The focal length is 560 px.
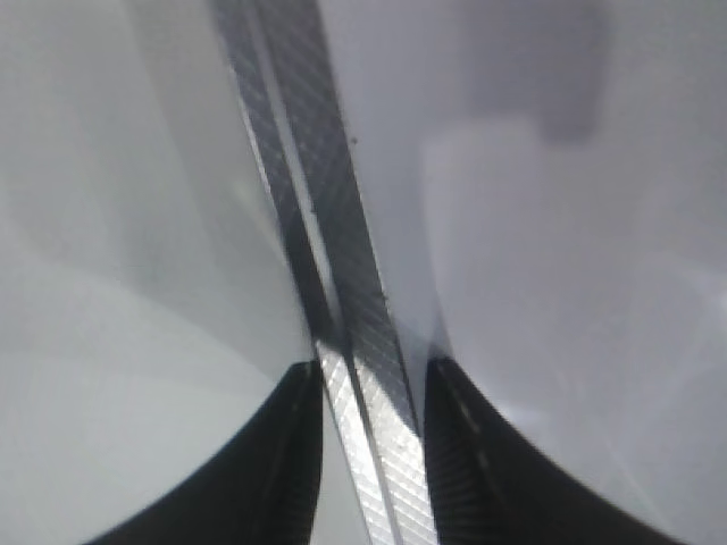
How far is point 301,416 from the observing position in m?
0.094

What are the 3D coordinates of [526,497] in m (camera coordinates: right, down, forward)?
(0.020, 0.031, 0.071)

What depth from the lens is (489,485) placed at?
0.244 feet

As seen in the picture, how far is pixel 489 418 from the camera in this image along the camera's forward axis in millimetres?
93

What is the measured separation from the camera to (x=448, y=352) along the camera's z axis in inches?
5.47

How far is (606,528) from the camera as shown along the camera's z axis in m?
0.064

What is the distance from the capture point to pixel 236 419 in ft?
0.467

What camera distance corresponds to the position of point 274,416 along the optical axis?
0.092 metres

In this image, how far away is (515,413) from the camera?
147 mm

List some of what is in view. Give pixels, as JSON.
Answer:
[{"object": "grey frame rail", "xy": [324, 217]}]

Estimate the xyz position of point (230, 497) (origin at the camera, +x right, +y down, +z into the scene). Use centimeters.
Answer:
(-1.7, 3.1, 7.1)
